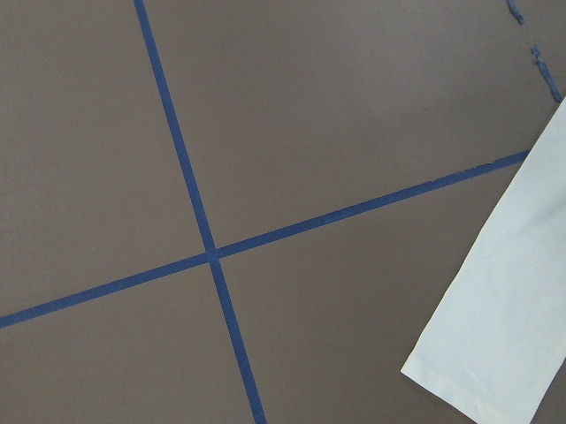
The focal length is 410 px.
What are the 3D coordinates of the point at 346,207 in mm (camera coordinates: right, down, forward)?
(63, -7, 413)

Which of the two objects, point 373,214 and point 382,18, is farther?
point 382,18

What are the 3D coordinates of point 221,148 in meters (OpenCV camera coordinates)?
(-0.063, -0.067, 0.422)

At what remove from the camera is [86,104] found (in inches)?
16.82

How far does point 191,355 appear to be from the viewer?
14.93 inches

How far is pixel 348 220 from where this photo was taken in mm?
410

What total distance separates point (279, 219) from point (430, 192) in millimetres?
157

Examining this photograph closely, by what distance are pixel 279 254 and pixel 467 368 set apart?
8.08 inches

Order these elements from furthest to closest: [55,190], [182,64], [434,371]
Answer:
1. [182,64]
2. [55,190]
3. [434,371]

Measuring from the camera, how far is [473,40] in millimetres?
457

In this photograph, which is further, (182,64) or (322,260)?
(182,64)

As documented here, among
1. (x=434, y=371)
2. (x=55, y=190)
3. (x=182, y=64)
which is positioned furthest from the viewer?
(x=182, y=64)

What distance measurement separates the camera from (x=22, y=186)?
40.7cm

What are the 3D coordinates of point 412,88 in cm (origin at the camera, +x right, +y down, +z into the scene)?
(13.9, -13.5, 44.2)

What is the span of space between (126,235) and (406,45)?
35.9 centimetres

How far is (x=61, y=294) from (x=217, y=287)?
14.6cm

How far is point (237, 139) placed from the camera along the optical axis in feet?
1.393

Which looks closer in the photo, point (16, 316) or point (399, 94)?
point (16, 316)

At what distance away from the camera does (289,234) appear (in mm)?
405

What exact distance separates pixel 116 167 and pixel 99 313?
0.469 feet

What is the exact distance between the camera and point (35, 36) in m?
0.442

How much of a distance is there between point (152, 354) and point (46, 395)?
3.91 inches

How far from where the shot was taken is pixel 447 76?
0.447 m
